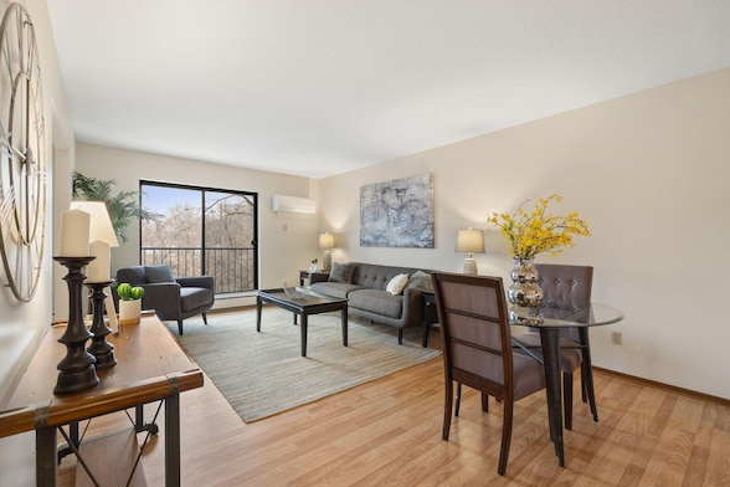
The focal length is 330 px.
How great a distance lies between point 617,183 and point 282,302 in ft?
10.9

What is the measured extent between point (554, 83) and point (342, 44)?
1.71 m

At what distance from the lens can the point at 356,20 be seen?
1888 mm

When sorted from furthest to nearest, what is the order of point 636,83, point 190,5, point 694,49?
point 636,83 > point 694,49 > point 190,5

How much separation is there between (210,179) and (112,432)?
4.00 metres

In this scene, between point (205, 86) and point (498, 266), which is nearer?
point (205, 86)

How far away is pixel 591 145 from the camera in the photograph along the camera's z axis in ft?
9.71

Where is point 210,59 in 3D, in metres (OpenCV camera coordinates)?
(-1.07, -1.28, 2.29)

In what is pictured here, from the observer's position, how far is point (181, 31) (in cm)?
200

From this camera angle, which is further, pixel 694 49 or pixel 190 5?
pixel 694 49

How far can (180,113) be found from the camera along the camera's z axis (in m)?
3.23

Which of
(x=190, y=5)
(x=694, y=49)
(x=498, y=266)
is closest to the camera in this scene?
(x=190, y=5)

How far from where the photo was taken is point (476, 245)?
3.59 m

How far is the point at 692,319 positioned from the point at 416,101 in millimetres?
2758

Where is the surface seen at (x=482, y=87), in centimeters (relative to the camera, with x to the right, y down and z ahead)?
(95, -127, 268)

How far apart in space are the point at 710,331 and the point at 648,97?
6.07 ft

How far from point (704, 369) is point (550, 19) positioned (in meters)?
2.68

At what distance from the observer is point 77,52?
7.29 feet

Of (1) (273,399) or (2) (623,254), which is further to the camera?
(2) (623,254)

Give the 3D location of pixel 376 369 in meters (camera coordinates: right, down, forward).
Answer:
(0.10, 1.09, 2.84)

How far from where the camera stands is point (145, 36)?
2.04m

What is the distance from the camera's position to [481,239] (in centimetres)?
361

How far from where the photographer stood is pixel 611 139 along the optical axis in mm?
2847
